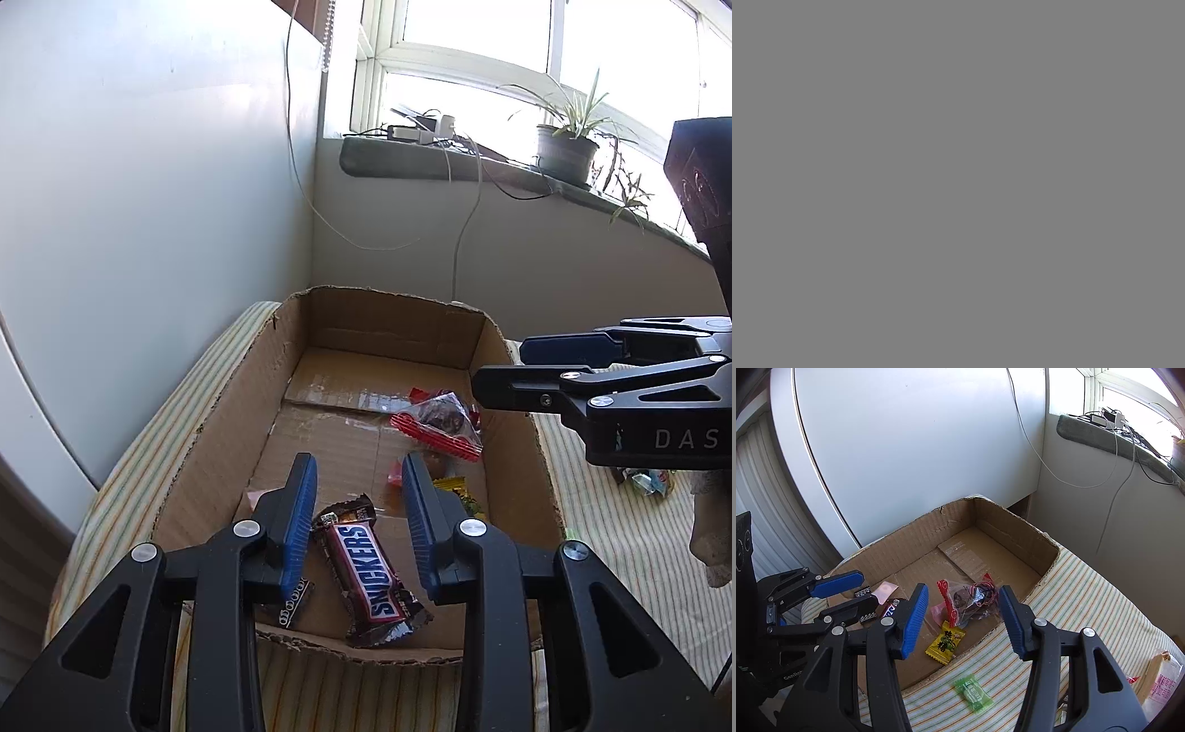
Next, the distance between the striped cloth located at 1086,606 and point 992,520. roughly 195 millimeters
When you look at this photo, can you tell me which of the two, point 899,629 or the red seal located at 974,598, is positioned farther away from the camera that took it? the red seal located at 974,598
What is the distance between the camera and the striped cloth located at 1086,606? roughly 183 millimeters
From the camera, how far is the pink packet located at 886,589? roughly 220 millimeters
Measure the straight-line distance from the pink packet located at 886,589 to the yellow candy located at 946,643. roughly 113 millimeters
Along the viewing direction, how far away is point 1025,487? roughly 554 millimeters
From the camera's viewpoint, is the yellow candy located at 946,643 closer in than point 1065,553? yes
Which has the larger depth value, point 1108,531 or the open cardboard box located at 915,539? point 1108,531
